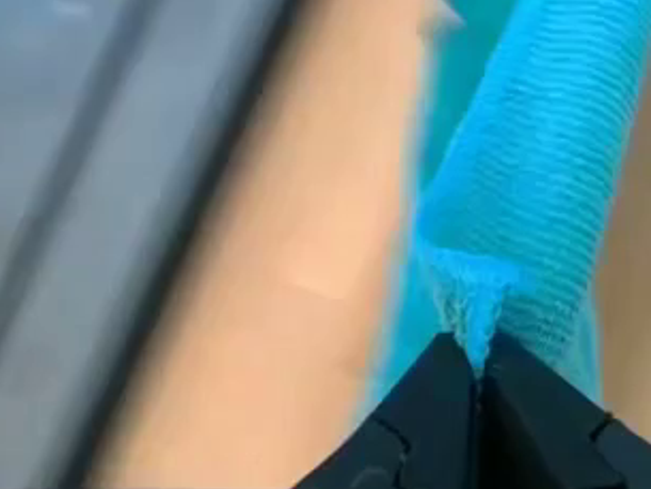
(1) Can you tell if the surface at 255,325 is closer to the camera than the surface at 77,285?
A. No
B. Yes
Solution: B. Yes
(2) Which would the camera see as farther away: the surface at 545,436 or the surface at 41,65?
A. the surface at 41,65
B. the surface at 545,436
Solution: A. the surface at 41,65
(3) Distance of the surface at 124,39 from the lens?
A. 3.8 metres
B. 1.9 metres
C. 7.7 metres
Solution: B. 1.9 metres
(4) between the surface at 173,107 and the surface at 242,214 which is further from camera
A. the surface at 242,214
B. the surface at 173,107
Solution: B. the surface at 173,107
